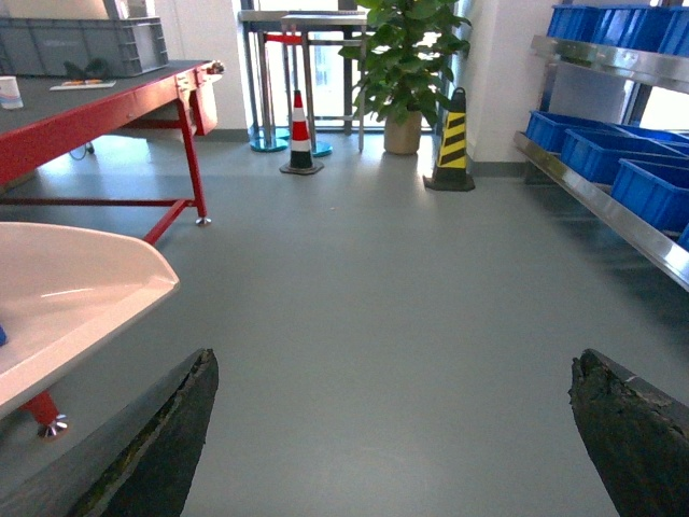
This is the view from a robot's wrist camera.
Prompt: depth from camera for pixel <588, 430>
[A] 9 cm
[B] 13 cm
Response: A

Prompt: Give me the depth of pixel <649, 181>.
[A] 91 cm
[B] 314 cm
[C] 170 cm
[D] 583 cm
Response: C

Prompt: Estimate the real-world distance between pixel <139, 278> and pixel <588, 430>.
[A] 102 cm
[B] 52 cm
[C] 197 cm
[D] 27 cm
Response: D

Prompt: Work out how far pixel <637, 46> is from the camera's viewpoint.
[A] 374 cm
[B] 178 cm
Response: B

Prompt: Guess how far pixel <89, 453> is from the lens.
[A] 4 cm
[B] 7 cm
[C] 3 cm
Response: B

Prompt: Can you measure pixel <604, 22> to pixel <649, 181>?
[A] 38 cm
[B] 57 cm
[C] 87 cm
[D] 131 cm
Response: C

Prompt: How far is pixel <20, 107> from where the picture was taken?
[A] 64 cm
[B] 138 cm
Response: B

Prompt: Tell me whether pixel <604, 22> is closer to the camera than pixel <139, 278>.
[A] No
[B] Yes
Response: A

